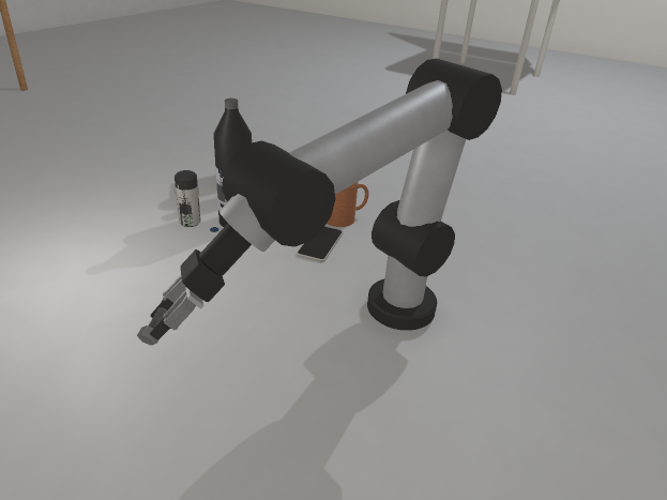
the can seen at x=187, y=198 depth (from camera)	127.4 cm
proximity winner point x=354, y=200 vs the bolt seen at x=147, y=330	the bolt seen at x=147, y=330
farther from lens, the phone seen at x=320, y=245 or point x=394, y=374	the phone seen at x=320, y=245
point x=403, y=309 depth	104.6 cm
